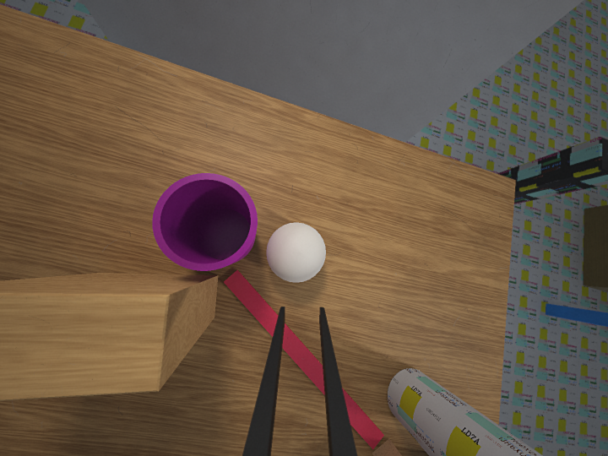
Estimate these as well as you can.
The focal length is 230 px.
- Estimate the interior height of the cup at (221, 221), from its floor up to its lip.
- 0.085 metres
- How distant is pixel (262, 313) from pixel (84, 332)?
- 0.151 metres
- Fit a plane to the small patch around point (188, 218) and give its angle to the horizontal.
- 88°
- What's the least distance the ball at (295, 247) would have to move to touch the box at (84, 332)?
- 0.050 metres
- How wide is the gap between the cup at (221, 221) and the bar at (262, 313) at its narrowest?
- 0.008 metres
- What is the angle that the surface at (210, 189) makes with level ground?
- 89°
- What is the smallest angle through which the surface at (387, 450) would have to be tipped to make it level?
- 90°
